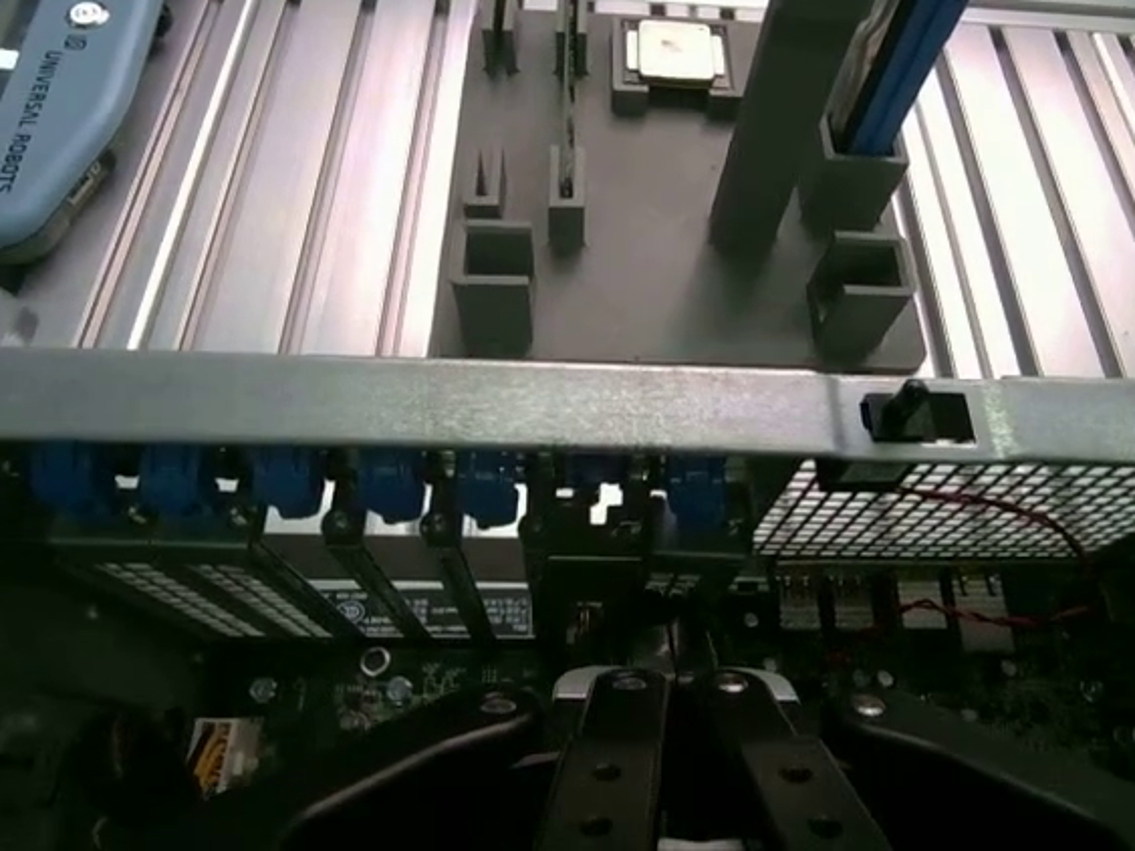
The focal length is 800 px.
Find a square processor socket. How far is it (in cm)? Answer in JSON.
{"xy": [672, 53], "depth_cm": 39.8}
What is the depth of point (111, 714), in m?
0.190
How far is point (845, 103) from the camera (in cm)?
33.5
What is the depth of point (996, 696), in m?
0.260
